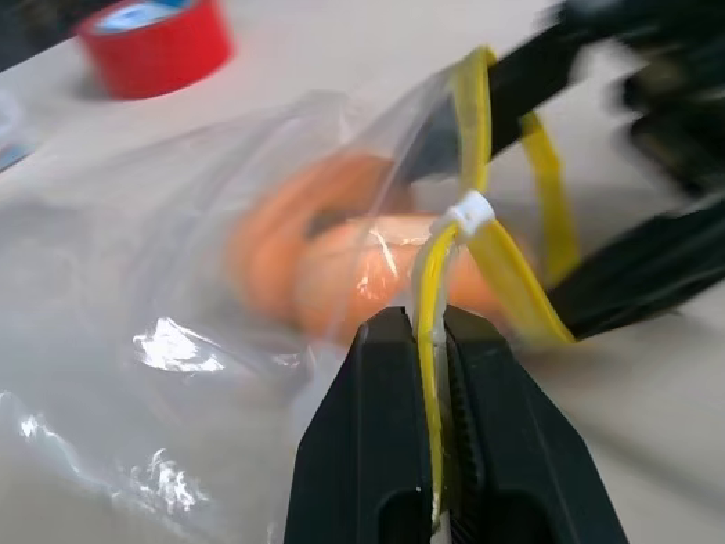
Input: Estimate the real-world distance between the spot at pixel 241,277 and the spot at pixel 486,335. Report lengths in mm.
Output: approximately 144 millimetres
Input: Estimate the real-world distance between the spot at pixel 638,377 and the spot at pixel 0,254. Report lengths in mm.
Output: approximately 278 millimetres
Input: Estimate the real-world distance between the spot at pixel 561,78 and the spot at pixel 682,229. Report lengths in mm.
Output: approximately 64 millimetres
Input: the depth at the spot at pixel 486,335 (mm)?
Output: approximately 78 millimetres
